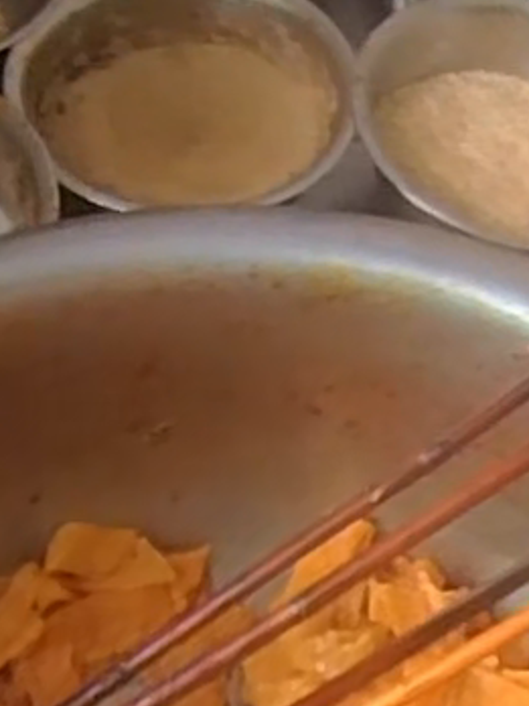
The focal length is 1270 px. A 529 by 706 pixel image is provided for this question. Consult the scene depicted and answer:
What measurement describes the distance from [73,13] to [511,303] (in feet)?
1.04

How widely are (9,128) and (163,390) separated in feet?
0.62

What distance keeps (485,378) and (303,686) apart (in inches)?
5.78

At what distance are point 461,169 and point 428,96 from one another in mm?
59

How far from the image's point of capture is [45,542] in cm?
58.1

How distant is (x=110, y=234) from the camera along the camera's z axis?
50.9cm

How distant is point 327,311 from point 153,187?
7.90 inches

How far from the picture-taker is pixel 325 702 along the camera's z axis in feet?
1.73

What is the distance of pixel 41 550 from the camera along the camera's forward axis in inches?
22.91

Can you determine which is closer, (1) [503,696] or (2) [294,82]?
(1) [503,696]

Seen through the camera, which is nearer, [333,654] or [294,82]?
[333,654]

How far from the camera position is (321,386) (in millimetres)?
559

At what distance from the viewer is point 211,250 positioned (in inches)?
19.88

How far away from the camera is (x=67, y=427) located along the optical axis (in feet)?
1.80

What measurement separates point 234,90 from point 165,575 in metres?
0.28

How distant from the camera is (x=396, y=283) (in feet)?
1.68

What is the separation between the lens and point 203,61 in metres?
0.71

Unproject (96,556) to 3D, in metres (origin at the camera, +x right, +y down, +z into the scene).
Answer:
(-0.075, 0.090, 0.582)

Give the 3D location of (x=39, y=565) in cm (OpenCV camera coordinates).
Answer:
(-10.0, 9.3, 57.9)

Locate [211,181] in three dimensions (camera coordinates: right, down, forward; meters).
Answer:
(-0.029, -0.095, 0.697)
